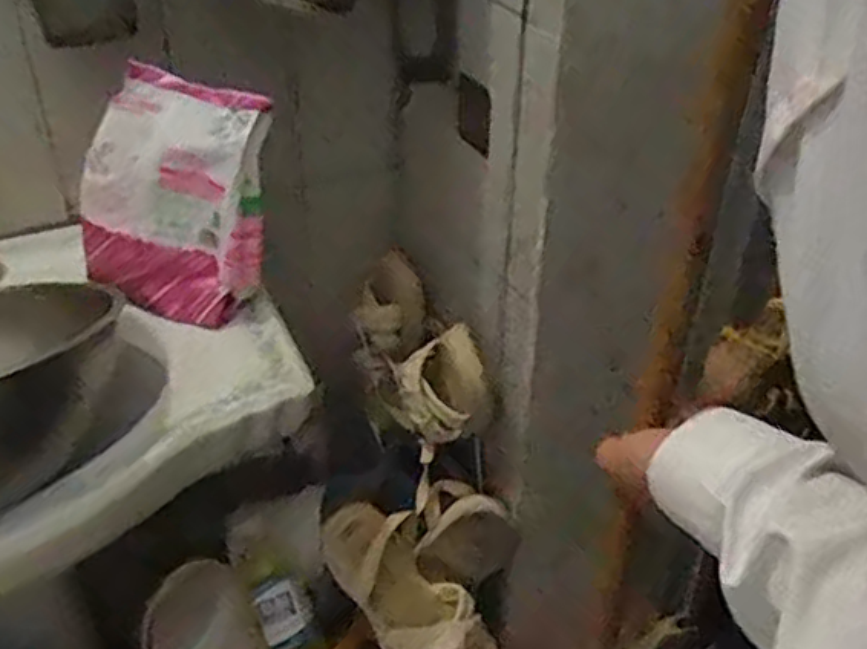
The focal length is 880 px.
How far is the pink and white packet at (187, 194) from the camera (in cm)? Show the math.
Opposite edges: (174, 75), (176, 322)
True size ≈ 22.1 cm
Size in pixels = sqrt((176 - 174)^2 + (322 - 75)^2) = 247 px
Distance from the camera = focal length * true size / size in pixels = 880 * 22.1 / 247 = 78.7 cm
